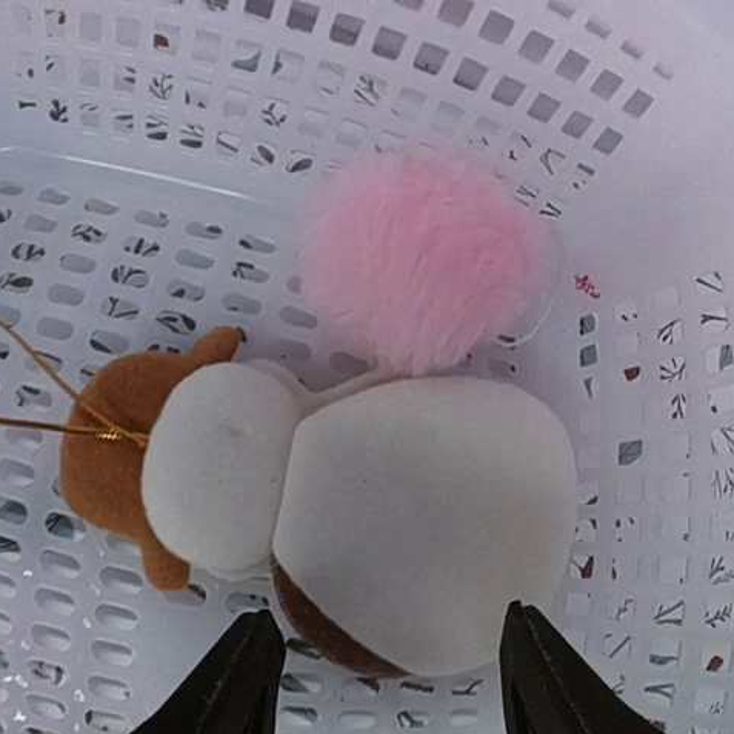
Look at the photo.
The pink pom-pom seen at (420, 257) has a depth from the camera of 10.7 cm.
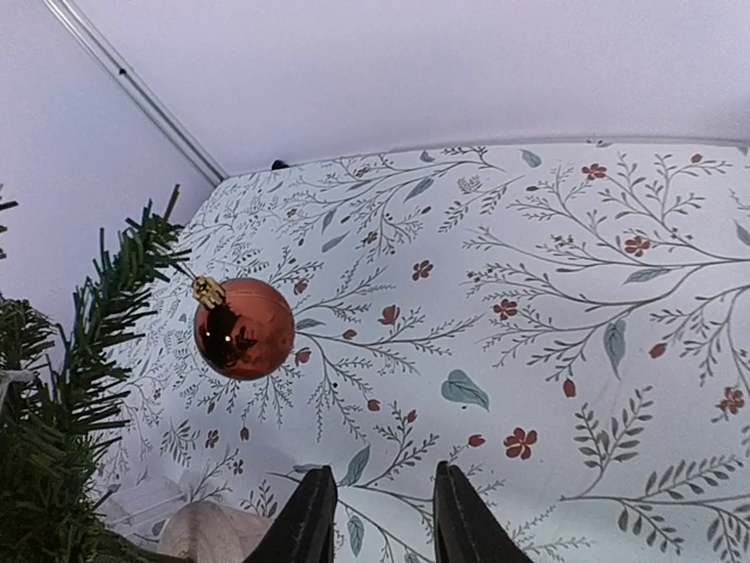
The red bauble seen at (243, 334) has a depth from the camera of 15.2 cm.
